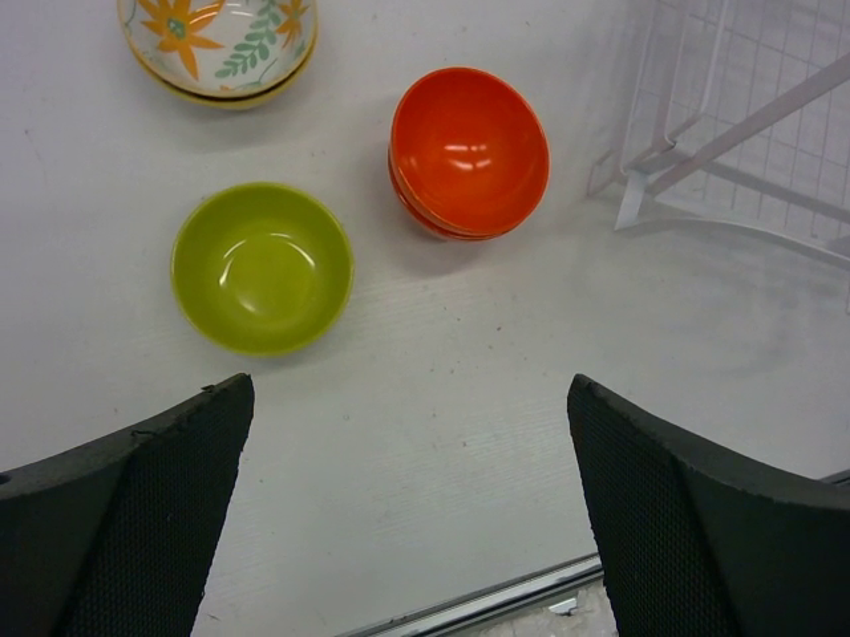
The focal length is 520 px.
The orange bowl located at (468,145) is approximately 10.2 centimetres in width.
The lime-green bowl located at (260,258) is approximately 11.2 centimetres in width.
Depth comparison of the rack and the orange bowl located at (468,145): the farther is the orange bowl.
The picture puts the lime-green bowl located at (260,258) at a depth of 36.7 centimetres.
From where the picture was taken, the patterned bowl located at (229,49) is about 37.2 centimetres away.
